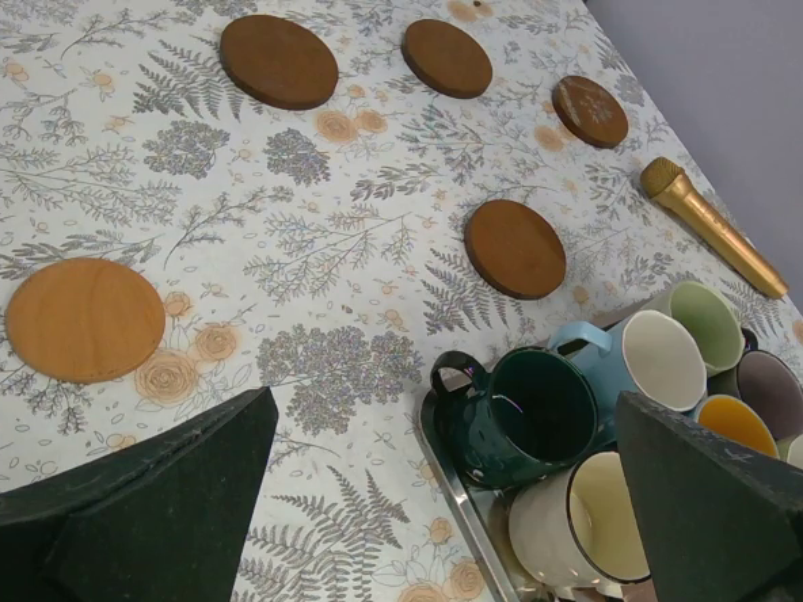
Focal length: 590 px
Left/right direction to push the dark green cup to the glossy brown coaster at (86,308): left.
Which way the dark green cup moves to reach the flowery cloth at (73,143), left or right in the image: left.
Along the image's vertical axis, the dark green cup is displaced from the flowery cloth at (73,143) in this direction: down.
